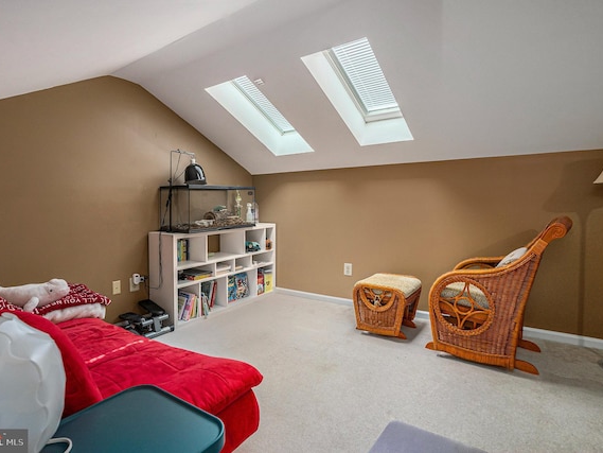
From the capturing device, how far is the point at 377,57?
239 cm

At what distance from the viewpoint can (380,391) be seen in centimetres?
211

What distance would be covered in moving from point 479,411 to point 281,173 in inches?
124

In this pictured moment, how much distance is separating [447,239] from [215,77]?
8.42ft

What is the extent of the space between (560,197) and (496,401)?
1.78m

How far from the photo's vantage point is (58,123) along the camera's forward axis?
2590 millimetres

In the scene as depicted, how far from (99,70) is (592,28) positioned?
9.93 feet

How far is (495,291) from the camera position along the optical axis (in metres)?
2.36

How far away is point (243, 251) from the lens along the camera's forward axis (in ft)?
12.9

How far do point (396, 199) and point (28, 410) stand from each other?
3.34m

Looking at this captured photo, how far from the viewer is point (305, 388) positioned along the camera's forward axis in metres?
2.13

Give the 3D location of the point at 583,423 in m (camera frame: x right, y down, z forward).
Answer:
(1.47, 1.03, 1.83)

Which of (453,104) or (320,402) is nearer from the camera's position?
(320,402)

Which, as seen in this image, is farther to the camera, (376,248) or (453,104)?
(376,248)

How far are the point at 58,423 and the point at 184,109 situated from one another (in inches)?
128

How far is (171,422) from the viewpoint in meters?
0.75

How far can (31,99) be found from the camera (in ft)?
7.95

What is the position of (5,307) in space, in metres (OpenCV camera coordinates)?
(-1.74, 0.47, 1.98)

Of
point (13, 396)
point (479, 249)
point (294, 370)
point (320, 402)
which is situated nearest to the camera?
point (13, 396)

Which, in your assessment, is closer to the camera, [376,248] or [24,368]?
[24,368]

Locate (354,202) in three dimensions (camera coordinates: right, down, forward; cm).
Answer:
(58, -27, 380)

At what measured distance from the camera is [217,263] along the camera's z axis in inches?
153

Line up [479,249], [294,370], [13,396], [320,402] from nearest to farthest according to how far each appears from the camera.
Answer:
1. [13,396]
2. [320,402]
3. [294,370]
4. [479,249]
